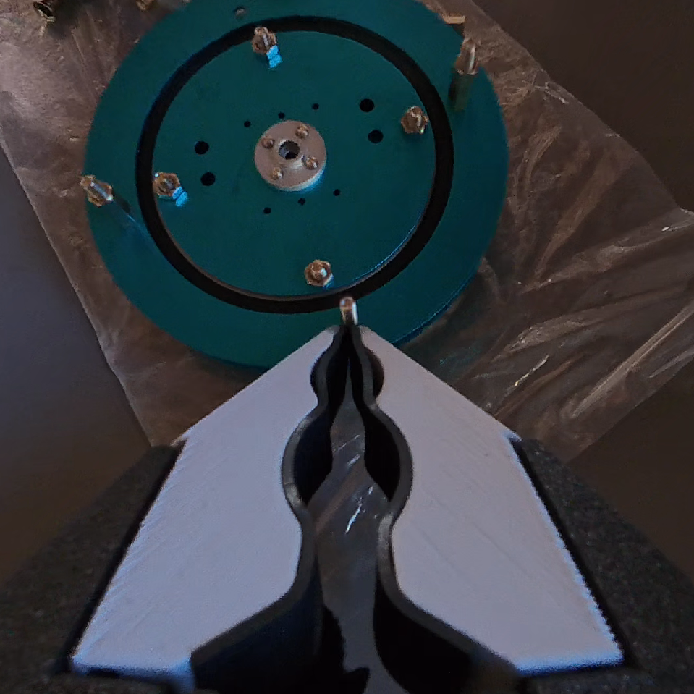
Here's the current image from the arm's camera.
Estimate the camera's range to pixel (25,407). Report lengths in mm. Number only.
181

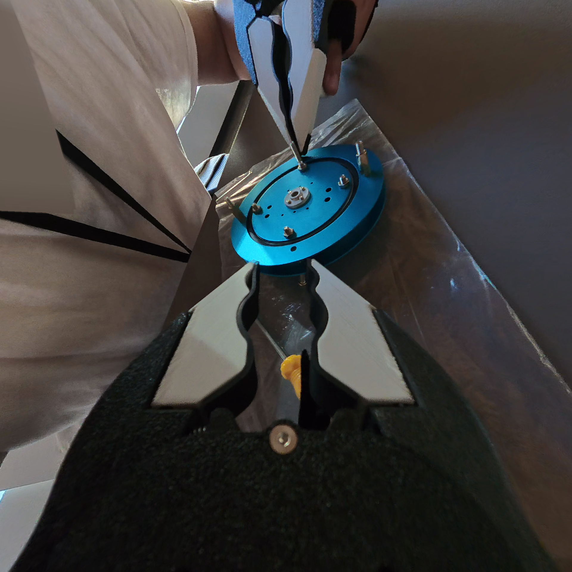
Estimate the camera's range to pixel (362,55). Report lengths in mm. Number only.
255

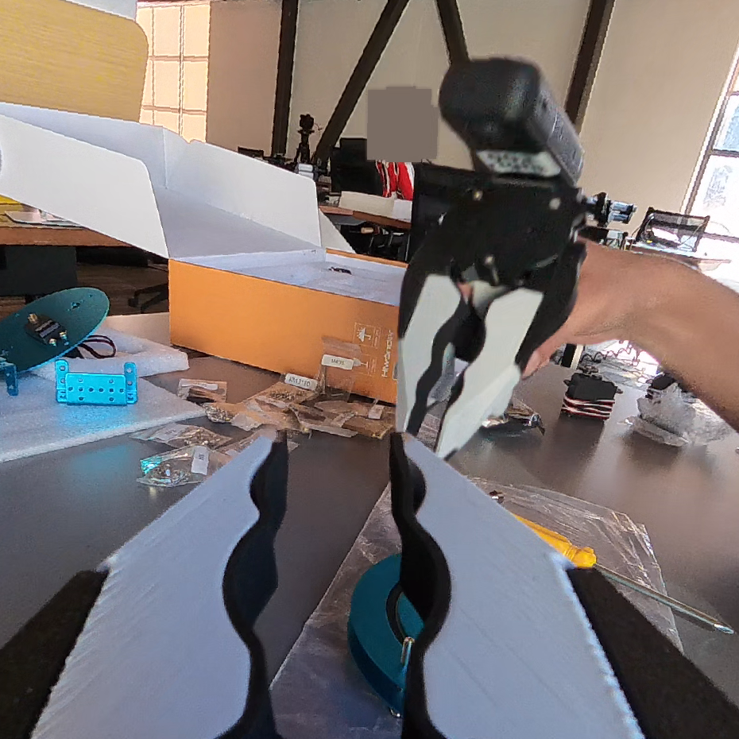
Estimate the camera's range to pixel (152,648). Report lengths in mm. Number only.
74

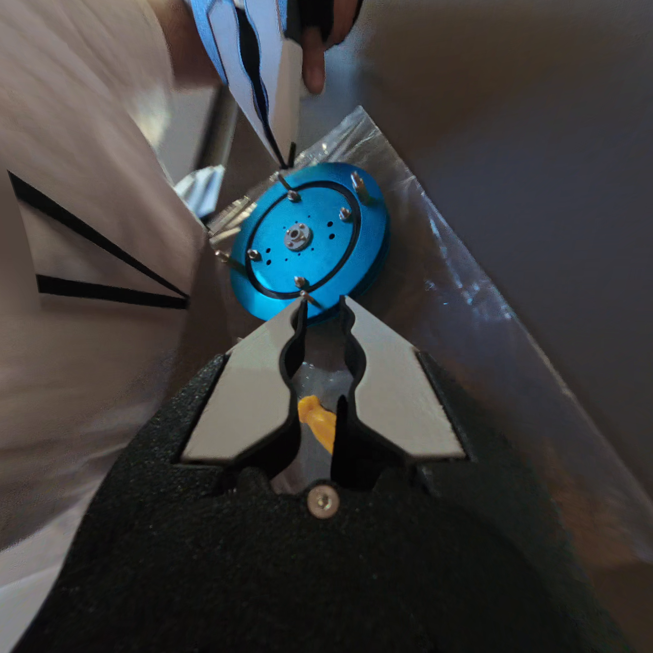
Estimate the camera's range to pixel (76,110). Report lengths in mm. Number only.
251

